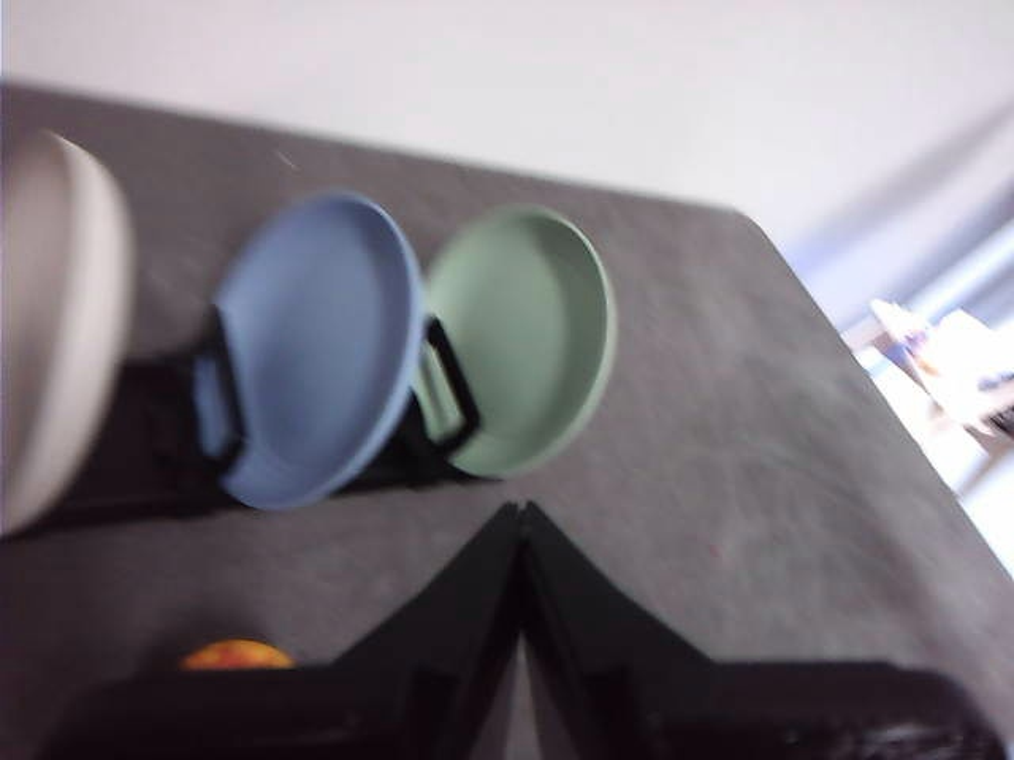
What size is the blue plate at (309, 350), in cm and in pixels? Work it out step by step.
Physical span ≈ 19.7 cm
Edges: (262, 509), (359, 197)
Apparent span = √((359 - 262)² + (509 - 197)²) = 327 px
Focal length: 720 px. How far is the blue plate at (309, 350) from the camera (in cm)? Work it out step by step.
Depth = focal length · physical span / apparent span = 720 · 19.7 / 327 = 43.4 cm
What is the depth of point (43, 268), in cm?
35.5
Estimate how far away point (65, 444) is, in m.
0.290
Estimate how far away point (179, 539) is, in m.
0.434
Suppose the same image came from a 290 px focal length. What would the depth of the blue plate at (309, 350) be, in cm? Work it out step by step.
Depth = focal length · physical span / apparent span = 290 · 19.7 / 327 = 17.5 cm
